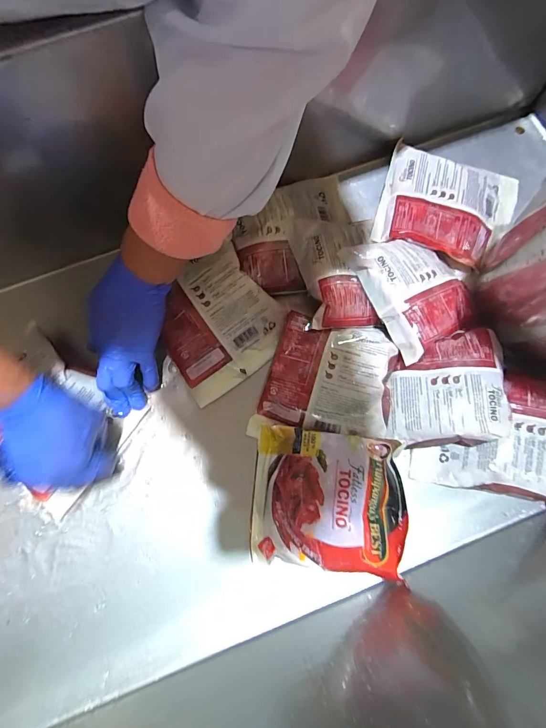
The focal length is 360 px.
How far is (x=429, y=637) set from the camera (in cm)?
33.5

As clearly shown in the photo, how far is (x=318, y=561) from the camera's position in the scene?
1.164ft

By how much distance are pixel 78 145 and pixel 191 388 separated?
34.0 centimetres

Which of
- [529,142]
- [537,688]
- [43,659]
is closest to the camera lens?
[537,688]

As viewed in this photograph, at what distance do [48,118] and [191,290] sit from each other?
290mm

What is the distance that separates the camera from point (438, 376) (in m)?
0.38

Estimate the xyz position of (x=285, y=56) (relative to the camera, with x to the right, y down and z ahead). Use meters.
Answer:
(0.007, -0.169, 0.200)

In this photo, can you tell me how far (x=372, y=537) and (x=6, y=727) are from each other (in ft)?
1.27

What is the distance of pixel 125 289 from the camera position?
0.37 metres

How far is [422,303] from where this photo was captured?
383 millimetres

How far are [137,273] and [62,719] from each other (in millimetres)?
428

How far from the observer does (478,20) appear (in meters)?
0.49

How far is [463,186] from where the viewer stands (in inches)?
17.38

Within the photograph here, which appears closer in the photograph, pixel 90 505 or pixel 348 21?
pixel 348 21

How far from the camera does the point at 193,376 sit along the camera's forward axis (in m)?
0.42

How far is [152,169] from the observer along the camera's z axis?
0.971 feet

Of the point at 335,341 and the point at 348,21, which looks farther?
the point at 335,341

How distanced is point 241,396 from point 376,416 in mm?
152

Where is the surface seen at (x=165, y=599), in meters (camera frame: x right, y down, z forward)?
(-0.112, 0.246, 0.381)

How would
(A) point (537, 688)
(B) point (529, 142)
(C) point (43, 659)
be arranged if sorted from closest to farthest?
(A) point (537, 688), (C) point (43, 659), (B) point (529, 142)

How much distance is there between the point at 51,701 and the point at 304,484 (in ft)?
1.04

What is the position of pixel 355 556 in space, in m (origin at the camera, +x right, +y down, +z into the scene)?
(0.078, 0.184, 0.347)

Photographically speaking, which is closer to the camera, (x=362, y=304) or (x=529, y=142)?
(x=362, y=304)
